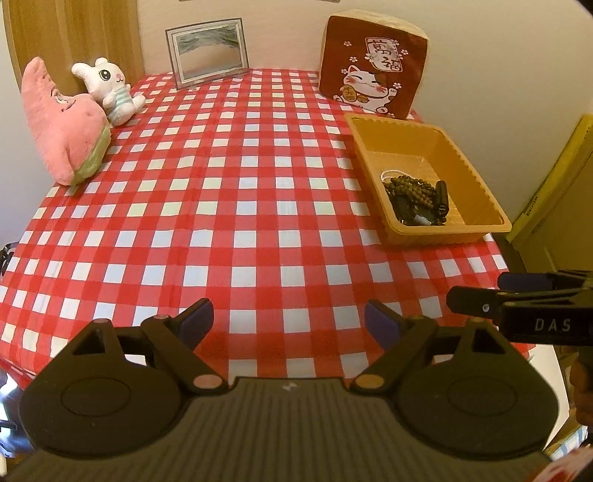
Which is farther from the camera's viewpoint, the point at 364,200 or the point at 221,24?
the point at 221,24

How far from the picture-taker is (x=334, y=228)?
1.163ft

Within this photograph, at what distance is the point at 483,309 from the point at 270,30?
0.81m

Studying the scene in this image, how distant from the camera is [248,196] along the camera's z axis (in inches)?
15.02

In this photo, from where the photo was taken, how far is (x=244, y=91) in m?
0.61

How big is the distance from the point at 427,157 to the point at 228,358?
0.48 metres

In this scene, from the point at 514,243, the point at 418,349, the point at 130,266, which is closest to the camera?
the point at 418,349

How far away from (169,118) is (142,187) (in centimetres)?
22.2

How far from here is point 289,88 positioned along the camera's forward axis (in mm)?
629

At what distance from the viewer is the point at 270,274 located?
0.997ft

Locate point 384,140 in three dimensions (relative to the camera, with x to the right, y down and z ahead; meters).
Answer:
(0.172, -0.169, 0.458)

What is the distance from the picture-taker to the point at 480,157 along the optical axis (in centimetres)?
96.2

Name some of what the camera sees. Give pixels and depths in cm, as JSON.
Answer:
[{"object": "red lucky-cat cushion", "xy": [371, 67], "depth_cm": 51.0}, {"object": "white bunny plush", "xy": [109, 91], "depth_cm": 41.7}, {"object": "orange plastic tray", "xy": [478, 178], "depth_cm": 35.7}, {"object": "black cylinder", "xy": [441, 198], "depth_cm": 34.7}, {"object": "pink star plush", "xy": [63, 126], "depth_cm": 28.8}]

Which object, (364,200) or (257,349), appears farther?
(364,200)

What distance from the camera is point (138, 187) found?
0.38m

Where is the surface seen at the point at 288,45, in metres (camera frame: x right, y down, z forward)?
(-0.003, -0.549, 0.666)

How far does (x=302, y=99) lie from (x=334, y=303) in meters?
0.49

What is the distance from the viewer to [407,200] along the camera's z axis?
0.35 meters
